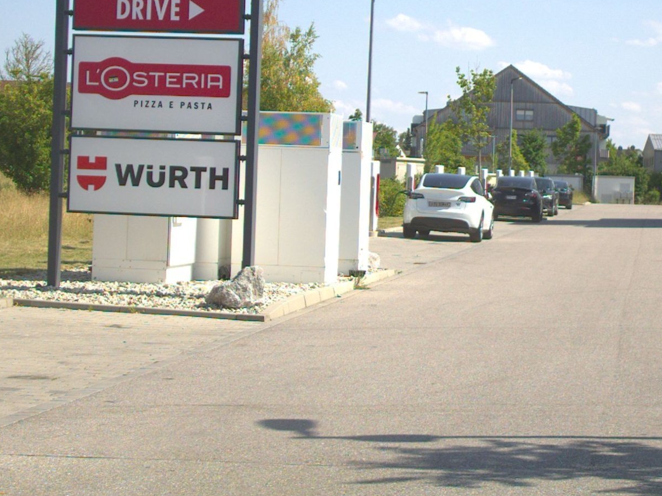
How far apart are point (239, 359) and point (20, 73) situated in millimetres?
43088

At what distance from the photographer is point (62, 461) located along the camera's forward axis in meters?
10.3

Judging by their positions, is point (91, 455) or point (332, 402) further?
point (332, 402)

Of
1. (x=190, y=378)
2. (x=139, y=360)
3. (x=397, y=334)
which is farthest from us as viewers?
(x=397, y=334)

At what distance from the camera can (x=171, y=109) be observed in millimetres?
21589

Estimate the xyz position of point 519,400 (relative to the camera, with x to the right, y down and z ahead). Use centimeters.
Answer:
(129, 104, 1290)

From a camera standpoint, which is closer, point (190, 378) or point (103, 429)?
point (103, 429)

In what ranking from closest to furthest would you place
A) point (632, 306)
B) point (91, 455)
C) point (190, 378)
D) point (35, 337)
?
point (91, 455) < point (190, 378) < point (35, 337) < point (632, 306)

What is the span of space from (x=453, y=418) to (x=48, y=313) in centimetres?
843

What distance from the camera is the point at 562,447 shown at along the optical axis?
1075 cm

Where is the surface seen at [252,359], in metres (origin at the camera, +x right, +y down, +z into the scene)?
(-0.66, 0.93, 15.86)

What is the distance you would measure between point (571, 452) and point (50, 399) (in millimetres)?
4142

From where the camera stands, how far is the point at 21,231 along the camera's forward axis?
1292 inches

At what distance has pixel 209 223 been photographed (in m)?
24.4

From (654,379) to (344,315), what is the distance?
21.2 feet

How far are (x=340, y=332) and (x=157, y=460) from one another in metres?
8.45

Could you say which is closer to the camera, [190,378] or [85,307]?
[190,378]

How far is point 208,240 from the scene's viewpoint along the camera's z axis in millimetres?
24344

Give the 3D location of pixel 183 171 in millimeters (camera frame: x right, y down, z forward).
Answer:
(-1688, -872, 21547)

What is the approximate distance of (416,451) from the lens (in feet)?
34.7

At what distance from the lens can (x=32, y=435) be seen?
11.1m

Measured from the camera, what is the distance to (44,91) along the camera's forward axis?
186 ft

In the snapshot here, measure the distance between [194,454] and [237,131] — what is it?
11248 millimetres
